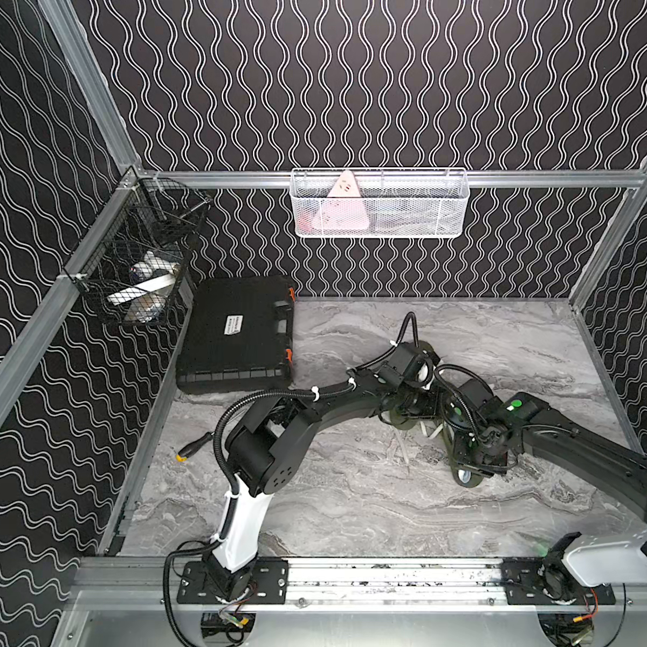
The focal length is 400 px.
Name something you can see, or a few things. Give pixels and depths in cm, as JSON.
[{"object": "white wire basket", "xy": [408, 208], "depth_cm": 96.6}, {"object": "white items in black basket", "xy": [151, 279], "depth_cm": 76.1}, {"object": "black wire basket", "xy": [133, 266], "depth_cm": 85.6}, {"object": "black tool case", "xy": [239, 334], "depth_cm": 105.4}, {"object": "pink triangle card", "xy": [331, 213], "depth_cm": 89.7}, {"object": "screwdriver black yellow handle", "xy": [190, 447], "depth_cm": 91.5}]
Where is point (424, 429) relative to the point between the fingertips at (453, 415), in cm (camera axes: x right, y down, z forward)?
-5.7, 4.3, 5.5
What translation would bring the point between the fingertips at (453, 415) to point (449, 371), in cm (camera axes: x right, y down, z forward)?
-2.0, -10.3, -6.1
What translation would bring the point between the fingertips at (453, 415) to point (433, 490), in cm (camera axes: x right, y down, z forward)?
-4.7, 15.8, -2.3
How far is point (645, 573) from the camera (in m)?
0.507
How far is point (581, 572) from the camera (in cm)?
62.3
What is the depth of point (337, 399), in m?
0.613
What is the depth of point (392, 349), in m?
0.773
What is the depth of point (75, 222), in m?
0.766
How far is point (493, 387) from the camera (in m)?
1.039
